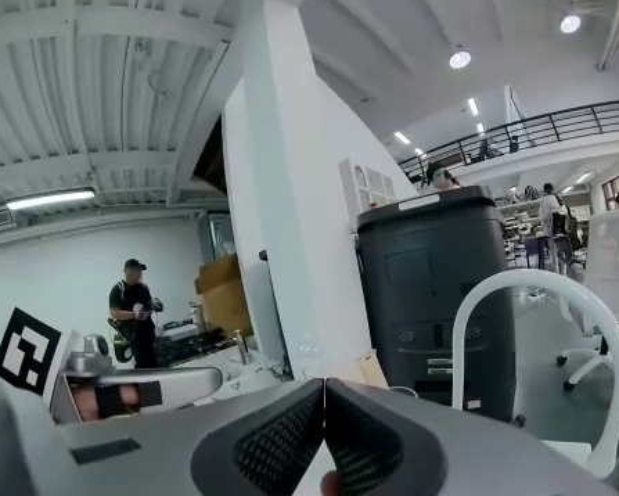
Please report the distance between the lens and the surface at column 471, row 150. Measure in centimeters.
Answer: Depth: 433.6 centimeters.
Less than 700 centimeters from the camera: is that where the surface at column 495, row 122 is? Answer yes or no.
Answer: Yes
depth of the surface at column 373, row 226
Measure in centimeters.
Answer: Close to 73.9 centimeters.
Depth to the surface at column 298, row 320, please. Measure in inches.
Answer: That's 24.6 inches.
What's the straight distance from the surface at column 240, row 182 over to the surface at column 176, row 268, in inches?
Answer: Roughly 104.4 inches in a straight line.
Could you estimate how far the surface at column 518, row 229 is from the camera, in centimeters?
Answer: 377.7 centimeters, roughly.
